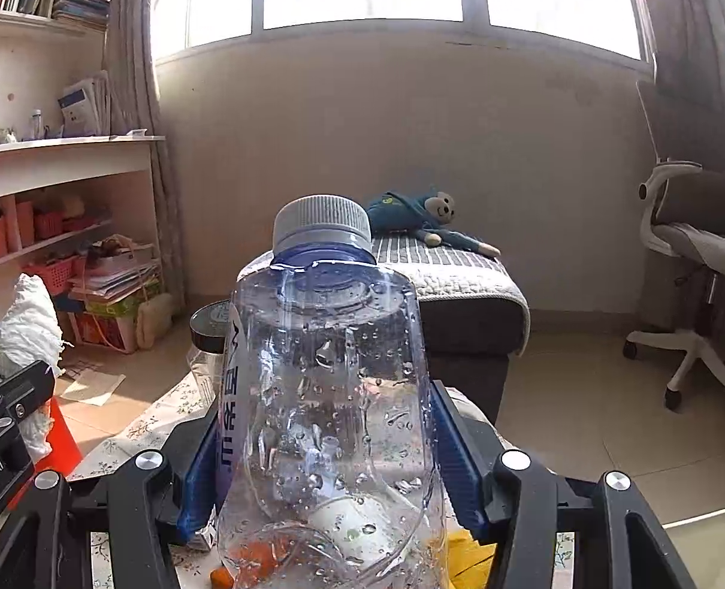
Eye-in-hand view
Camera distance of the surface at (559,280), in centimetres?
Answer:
It's roughly 122.3 cm from the lens.
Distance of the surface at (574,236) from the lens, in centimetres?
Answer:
That's 116.0 cm.
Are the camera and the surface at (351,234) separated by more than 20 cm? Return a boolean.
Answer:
False
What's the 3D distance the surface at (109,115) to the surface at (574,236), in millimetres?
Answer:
It's about 1757 mm.
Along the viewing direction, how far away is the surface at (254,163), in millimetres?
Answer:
The depth is 1201 mm.
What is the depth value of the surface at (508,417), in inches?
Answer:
Approximately 32.9 in.
